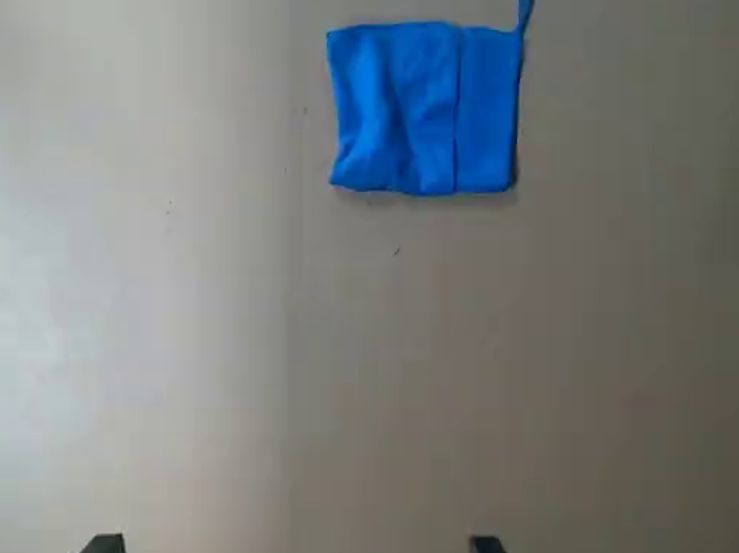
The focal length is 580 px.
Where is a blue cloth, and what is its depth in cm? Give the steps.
Location: (426, 92)
Edge pixels: (334, 89), (517, 84)
Size in pixels = √((517 - 334)² + (89 - 84)²) = 183 px
Physical size ≈ 16.6 cm
Depth = focal length · physical size / size in pixels = 580 · 16.6 / 183 = 52.6 cm
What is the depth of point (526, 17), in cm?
51.4
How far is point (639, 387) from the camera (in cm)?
59.7
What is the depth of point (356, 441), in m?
0.619
